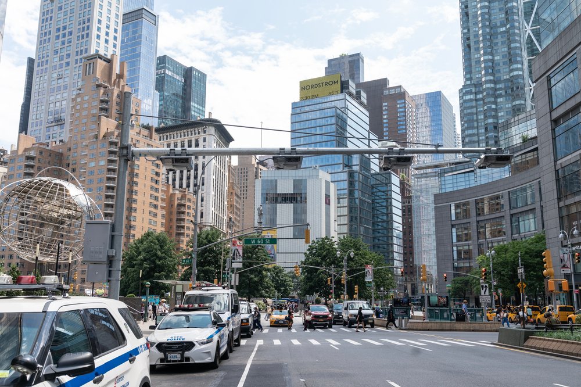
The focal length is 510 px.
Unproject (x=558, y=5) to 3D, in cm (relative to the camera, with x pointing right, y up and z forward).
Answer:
(2440, 1711, 4619)

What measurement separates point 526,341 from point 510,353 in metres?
2.33

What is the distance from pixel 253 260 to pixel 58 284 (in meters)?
66.7

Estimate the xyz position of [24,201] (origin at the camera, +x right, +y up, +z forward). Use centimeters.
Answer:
(-2095, -66, 4000)

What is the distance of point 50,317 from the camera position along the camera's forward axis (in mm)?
4633

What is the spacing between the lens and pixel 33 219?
1538 inches

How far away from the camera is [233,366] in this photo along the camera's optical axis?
1475 cm

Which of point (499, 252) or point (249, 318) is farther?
point (499, 252)

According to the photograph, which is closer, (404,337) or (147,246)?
(404,337)

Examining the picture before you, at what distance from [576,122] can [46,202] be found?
4426 cm

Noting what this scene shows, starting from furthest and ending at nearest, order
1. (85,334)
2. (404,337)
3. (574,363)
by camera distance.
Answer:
1. (404,337)
2. (574,363)
3. (85,334)

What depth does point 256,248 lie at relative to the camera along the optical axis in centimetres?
7306

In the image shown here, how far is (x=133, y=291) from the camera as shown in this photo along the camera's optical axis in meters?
74.4

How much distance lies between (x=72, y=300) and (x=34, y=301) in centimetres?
44

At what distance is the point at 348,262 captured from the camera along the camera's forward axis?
7975cm

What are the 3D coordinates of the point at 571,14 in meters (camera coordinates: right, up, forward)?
(24.32, 15.47, 43.94)

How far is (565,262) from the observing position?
30.8 metres

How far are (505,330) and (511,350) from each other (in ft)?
7.61

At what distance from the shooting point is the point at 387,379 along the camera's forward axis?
12.0 metres

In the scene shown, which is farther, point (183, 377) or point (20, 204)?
point (20, 204)

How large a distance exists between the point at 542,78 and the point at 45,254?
156ft

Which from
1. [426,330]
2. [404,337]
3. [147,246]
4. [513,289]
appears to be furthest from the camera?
[147,246]

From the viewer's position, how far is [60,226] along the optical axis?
3975 centimetres
